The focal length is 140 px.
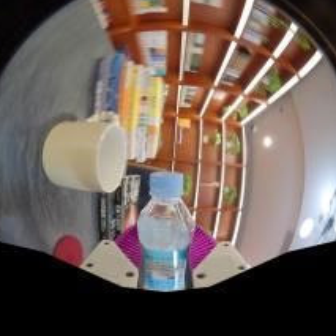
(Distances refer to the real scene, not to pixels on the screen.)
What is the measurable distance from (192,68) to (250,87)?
74.7 centimetres

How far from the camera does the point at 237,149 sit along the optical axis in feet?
7.176

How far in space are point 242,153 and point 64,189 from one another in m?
2.738

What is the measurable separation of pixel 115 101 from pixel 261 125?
8.540 ft

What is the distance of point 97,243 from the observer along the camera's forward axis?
0.254 meters

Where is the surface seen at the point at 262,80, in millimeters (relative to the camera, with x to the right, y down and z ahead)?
(1120, -1014, 1056)

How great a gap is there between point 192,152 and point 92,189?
2.393 meters

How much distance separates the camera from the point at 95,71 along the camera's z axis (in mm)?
174

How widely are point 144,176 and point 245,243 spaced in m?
2.392

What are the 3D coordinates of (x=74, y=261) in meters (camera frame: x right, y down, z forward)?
(-0.163, 0.166, 0.153)

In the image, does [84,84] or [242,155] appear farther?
[242,155]

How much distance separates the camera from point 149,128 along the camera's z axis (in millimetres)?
300

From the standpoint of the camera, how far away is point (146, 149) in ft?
1.046

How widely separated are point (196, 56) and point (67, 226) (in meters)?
1.607

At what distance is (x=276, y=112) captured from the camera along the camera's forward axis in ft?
5.112

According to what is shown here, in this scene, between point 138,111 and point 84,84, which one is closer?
point 84,84

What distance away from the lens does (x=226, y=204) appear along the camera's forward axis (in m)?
2.347

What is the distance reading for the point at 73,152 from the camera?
108 mm

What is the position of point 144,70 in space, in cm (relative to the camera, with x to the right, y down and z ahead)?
(-5.1, -21.2, 24.0)

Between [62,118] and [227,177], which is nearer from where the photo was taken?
[62,118]

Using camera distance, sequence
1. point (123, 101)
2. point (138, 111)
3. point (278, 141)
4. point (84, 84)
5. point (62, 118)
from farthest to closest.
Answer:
point (278, 141) → point (138, 111) → point (123, 101) → point (84, 84) → point (62, 118)

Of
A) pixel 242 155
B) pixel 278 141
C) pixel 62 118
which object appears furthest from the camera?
pixel 242 155

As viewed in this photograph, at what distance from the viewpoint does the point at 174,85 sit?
5.878ft
